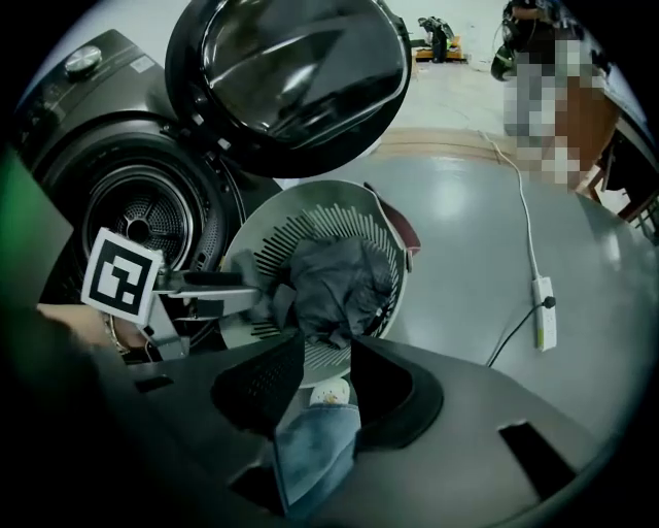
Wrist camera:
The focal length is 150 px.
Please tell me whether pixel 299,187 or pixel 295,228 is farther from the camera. In this photo, of pixel 299,187 and pixel 295,228, the more distant one is pixel 295,228.
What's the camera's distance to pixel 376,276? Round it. Pixel 376,276 lies at roughly 12 inches from the camera.
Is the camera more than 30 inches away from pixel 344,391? No.
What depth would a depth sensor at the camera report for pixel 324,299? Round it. From the viewpoint of this photo, pixel 324,299 is 13 inches away.
